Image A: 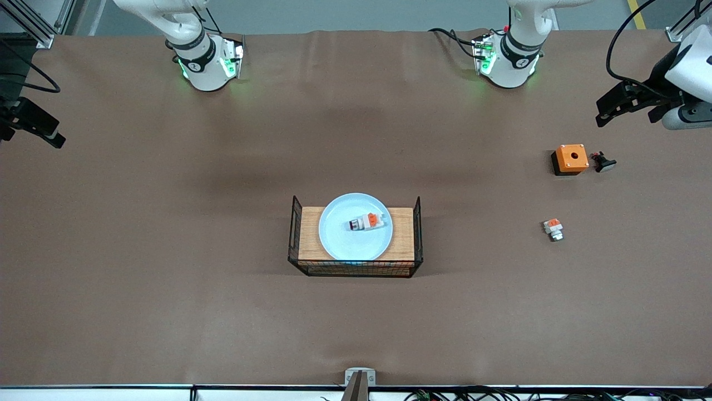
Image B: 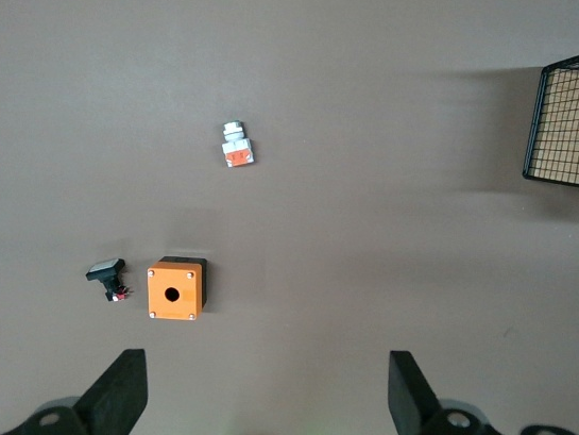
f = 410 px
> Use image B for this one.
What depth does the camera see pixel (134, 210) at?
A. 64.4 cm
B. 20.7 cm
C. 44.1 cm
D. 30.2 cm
A
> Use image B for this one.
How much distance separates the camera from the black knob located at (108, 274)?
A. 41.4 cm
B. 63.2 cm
B
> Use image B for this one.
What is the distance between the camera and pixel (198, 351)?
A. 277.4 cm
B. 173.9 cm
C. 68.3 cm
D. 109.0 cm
C
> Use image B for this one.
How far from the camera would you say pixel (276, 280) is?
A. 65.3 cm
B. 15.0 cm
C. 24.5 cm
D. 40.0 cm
A
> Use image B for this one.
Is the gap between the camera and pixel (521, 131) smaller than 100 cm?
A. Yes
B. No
A
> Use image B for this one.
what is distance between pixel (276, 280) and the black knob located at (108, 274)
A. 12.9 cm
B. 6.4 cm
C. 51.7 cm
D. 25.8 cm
D
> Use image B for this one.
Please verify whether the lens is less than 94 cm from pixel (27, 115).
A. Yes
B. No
A
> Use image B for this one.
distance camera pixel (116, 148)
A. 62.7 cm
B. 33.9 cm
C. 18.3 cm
A
